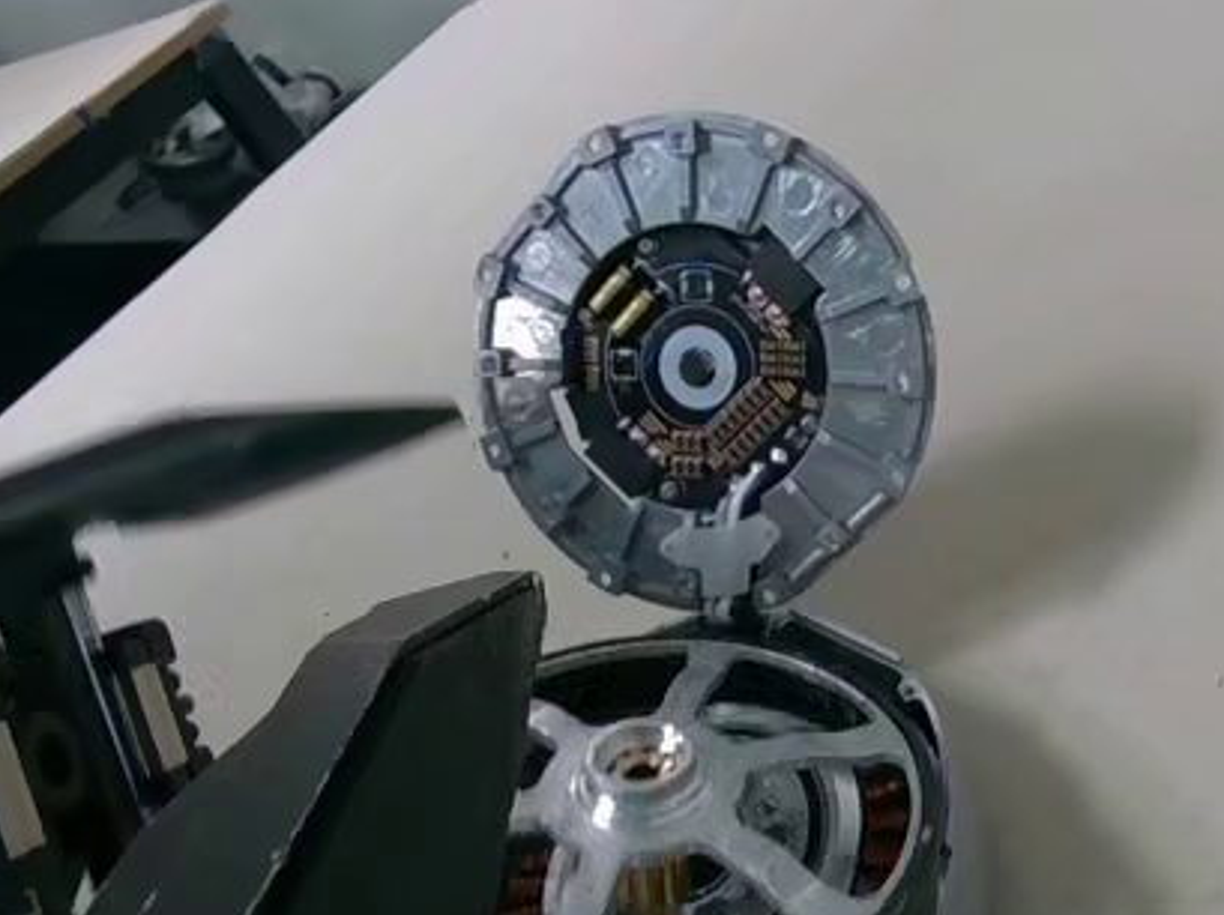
Operator: The grey round lid — how wide is it in reality?
Robot: Approximately 8.5 centimeters.
